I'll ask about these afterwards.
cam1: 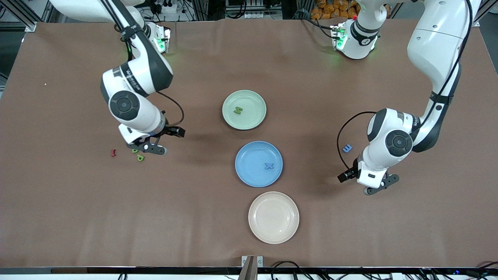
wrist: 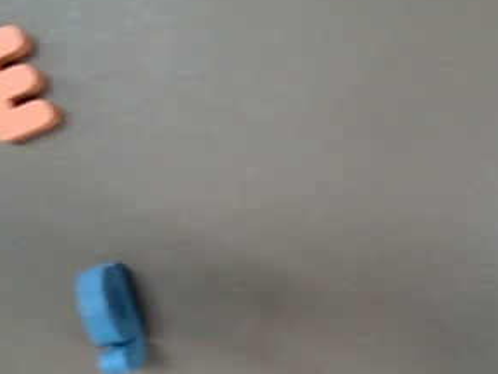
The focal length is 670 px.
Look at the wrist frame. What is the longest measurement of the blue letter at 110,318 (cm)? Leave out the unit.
3.3
